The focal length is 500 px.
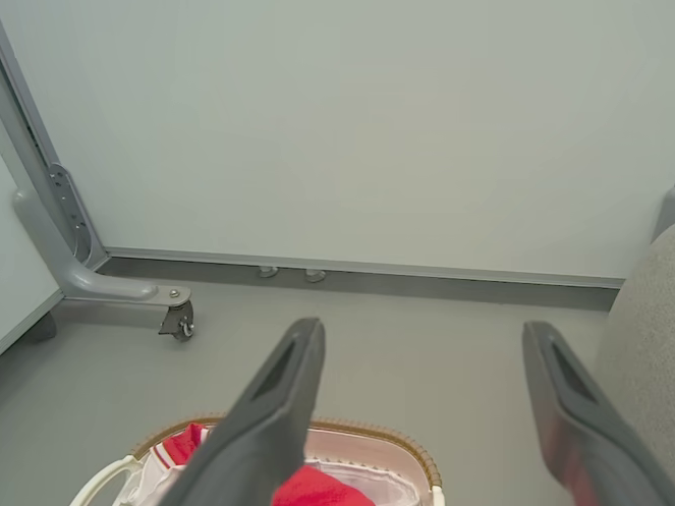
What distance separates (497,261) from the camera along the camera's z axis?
792mm

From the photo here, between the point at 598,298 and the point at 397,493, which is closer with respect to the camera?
the point at 397,493

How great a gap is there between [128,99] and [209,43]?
17.1 cm

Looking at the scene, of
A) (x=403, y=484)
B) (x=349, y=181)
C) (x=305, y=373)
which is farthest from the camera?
(x=349, y=181)

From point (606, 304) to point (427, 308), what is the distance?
31.7cm

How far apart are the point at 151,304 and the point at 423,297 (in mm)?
467

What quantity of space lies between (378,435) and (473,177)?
42.7 cm

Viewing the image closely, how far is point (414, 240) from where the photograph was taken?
0.816 m

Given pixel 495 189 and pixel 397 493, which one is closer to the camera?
pixel 397 493

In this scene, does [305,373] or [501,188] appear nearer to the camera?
[305,373]

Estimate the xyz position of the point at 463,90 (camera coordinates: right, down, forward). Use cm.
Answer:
(17.1, -21.7, 68.5)

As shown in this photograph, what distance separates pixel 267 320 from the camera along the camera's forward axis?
90.3cm

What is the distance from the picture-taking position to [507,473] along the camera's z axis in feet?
1.855

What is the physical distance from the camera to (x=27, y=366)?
2.884ft

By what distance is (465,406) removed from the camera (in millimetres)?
668

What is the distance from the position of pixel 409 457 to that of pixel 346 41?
1.759 feet

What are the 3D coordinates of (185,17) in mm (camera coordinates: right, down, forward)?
(-199, -313, 749)

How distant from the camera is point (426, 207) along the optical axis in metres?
0.781

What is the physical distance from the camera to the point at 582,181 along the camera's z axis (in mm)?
692

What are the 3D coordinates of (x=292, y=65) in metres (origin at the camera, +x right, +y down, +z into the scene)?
(-0.057, -0.254, 0.738)

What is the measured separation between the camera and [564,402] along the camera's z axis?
0.077m

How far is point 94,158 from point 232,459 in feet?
3.086

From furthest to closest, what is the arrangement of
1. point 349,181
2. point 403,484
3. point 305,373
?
point 349,181 > point 403,484 > point 305,373
